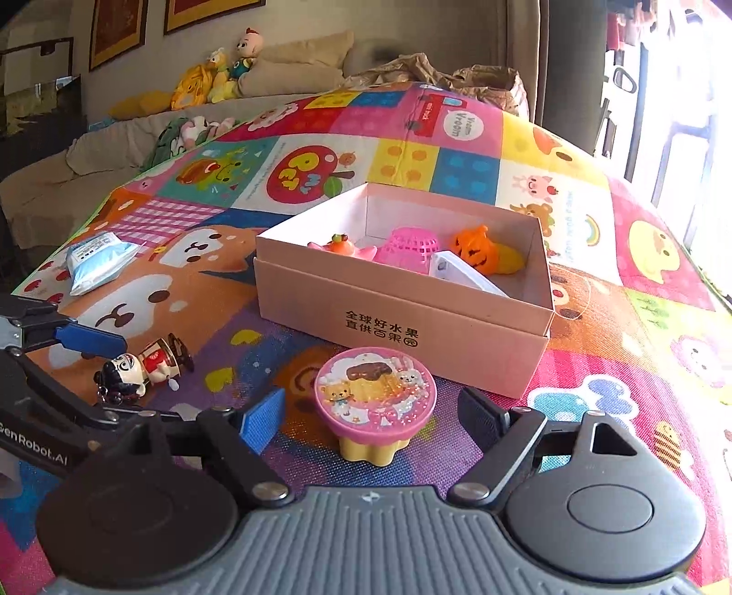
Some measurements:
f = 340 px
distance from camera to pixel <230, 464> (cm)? About 6.2 cm
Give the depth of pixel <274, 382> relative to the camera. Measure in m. About 0.209 m
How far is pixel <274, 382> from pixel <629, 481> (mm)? About 198 mm
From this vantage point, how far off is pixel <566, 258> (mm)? About 416 mm
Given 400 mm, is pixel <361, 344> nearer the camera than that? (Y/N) Y
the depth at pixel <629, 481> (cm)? About 4.8 cm
